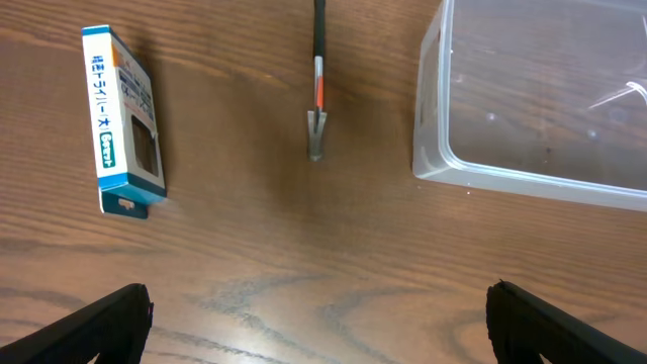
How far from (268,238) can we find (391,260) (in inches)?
4.75

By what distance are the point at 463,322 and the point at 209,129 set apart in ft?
1.017

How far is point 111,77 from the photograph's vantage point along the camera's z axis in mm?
249

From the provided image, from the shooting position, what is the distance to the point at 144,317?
3.65 inches

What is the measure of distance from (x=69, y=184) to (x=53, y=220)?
0.035 m

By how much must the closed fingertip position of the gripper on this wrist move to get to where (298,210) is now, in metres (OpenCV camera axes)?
(-0.026, -0.006, 0.223)

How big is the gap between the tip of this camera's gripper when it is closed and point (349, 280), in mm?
224

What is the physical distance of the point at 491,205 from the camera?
1.113ft

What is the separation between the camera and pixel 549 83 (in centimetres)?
37.3

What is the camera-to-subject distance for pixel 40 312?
0.918 ft

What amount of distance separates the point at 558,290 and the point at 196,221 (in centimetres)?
36.5

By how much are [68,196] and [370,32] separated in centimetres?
34.6

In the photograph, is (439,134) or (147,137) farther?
(147,137)

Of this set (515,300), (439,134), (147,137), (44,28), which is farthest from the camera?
(44,28)

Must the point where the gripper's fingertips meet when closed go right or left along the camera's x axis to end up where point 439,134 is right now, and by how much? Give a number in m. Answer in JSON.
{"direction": "right", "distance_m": 0.085}

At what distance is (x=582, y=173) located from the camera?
356 millimetres

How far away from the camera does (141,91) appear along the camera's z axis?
0.292 m

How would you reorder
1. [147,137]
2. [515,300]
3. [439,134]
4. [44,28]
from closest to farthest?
[515,300] → [439,134] → [147,137] → [44,28]

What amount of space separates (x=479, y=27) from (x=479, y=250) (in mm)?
255

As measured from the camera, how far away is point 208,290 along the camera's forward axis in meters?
0.297

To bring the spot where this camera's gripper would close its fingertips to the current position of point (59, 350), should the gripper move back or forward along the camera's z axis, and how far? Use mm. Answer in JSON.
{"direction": "back", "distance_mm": 32}

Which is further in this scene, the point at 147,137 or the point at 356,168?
the point at 356,168

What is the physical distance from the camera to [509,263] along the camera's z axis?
0.329 meters

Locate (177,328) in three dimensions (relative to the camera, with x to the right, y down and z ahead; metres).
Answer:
(-0.131, 0.129, 0.288)

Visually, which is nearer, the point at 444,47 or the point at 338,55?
the point at 444,47

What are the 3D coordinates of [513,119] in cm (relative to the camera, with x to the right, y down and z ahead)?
(20.6, -6.9, 36.0)

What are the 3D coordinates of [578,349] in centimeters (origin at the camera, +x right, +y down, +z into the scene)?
(4.8, 3.2, 6.2)
